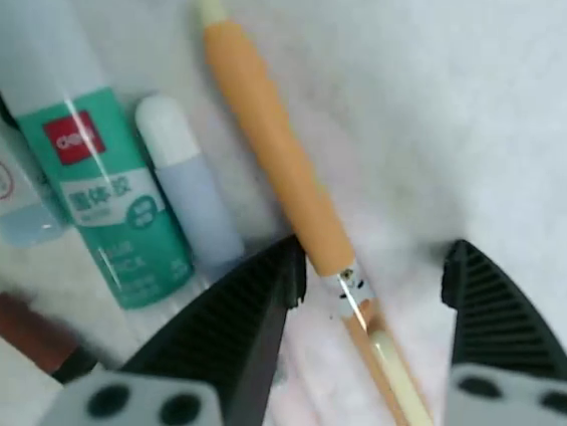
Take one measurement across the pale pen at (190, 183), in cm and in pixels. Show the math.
Real size ≈ 1.2 cm
Edge pixels: (165, 196), (212, 174)
Size in the image = √((212 - 165)² + (196 - 174)²) = 52 px
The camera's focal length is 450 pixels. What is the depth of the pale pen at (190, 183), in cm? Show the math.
Depth = focal length · real size / size in the image = 450 · 1.2 / 52 = 10.4 cm
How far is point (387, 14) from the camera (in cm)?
10.3
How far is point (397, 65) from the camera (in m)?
0.107
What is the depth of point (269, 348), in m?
0.105
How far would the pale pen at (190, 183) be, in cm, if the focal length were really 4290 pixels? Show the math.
Depth = focal length · real size / size in the image = 4290 · 1.2 / 52 = 99.0 cm
